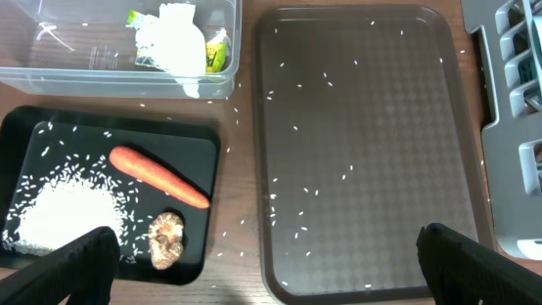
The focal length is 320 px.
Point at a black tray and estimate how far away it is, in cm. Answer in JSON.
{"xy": [361, 109], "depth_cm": 45.0}
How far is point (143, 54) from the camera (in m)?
0.445
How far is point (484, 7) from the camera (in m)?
0.454
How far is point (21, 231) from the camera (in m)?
0.391
